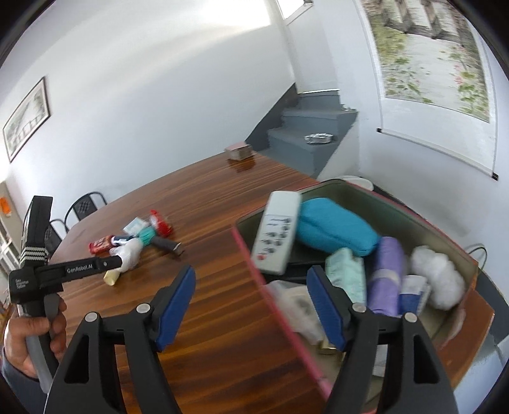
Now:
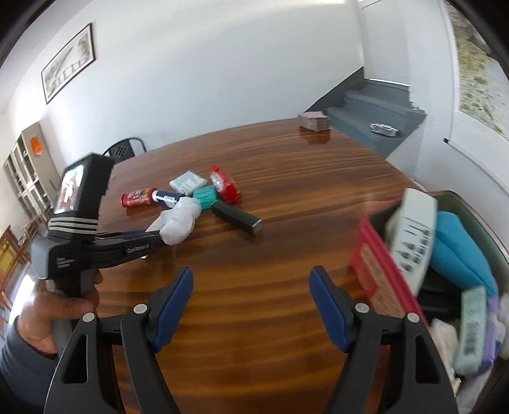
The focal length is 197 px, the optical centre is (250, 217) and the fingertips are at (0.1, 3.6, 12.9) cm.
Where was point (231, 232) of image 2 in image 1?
[163, 256]
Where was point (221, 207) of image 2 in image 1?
[157, 240]
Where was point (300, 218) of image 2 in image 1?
[212, 236]
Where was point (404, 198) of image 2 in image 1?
[269, 200]
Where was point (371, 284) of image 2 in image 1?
[250, 268]
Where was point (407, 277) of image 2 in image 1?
[270, 257]
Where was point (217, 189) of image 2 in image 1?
[154, 227]
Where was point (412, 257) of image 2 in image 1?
[273, 242]
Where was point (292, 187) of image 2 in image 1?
[209, 214]
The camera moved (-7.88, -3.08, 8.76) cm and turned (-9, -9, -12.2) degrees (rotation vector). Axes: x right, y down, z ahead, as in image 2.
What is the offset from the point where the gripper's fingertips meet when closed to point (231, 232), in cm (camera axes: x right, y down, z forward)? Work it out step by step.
In image 1: (163, 256)
Lens distortion: too large to triangulate
Depth by eye ≈ 25.2 cm
Right of the camera = (x - centre x) · depth / focal length = (231 - 250) · 25.2 / 197 = -2.4 cm
Down from the camera = (y - centre y) · depth / focal length = (232 - 217) · 25.2 / 197 = 1.9 cm
From the fingertips = (right, down, depth) - fingertips = (-2.4, 1.9, 25.2) - (0.1, 3.6, 12.9) = (-2.5, -1.7, 12.3) cm
If I closed now, would that point be between the fingertips? no
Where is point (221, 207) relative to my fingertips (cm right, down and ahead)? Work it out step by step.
In image 1: (157, 240)
Lens distortion: too large to triangulate
Depth by eye ≈ 26.7 cm
Right of the camera = (x - centre x) · depth / focal length = (221 - 250) · 26.7 / 197 = -3.9 cm
Down from the camera = (y - centre y) · depth / focal length = (207 - 217) · 26.7 / 197 = -1.4 cm
From the fingertips = (right, down, depth) - fingertips = (-3.9, -1.4, 26.7) - (0.1, 3.6, 12.9) = (-4.0, -5.0, 13.8) cm
If I closed now, would that point be between the fingertips? no
